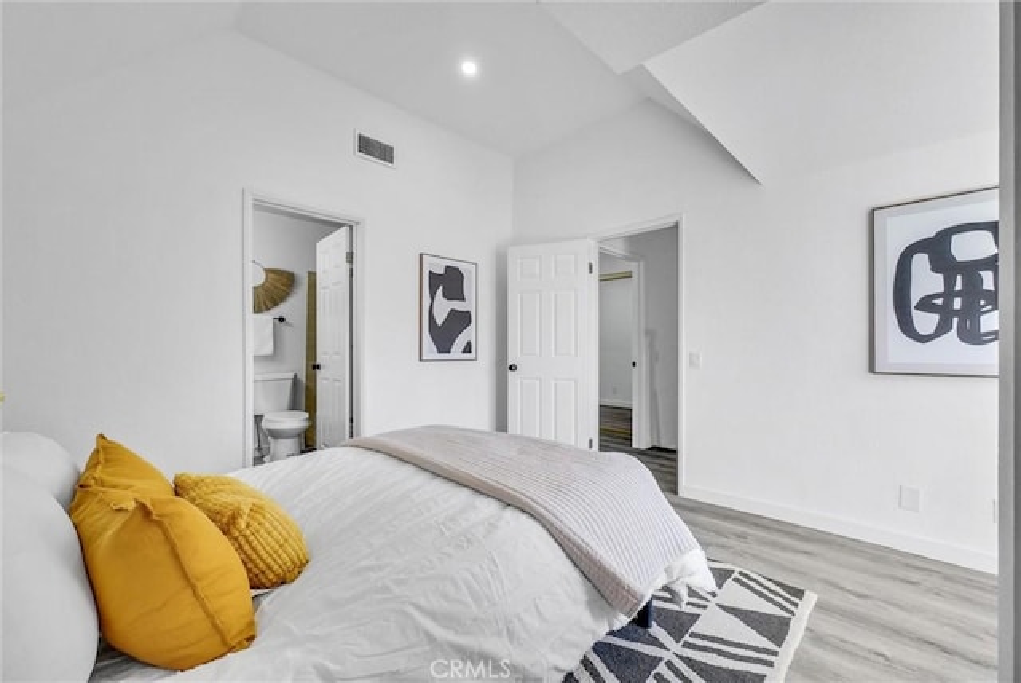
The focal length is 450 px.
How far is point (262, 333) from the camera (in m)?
4.344
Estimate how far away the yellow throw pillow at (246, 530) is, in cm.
106.5
